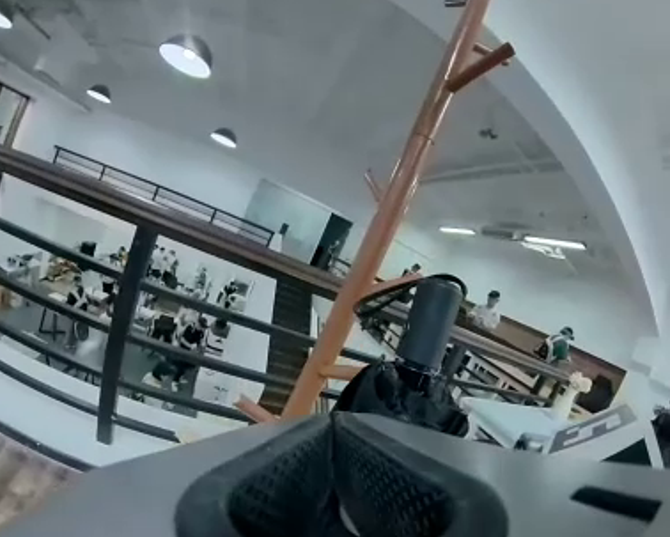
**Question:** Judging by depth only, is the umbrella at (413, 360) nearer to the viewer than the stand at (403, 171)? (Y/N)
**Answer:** Y

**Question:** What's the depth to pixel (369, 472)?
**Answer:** Pixel (369, 472) sits about 2.4 in away.

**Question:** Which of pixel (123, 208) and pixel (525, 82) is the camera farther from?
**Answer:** My answer is pixel (525, 82).

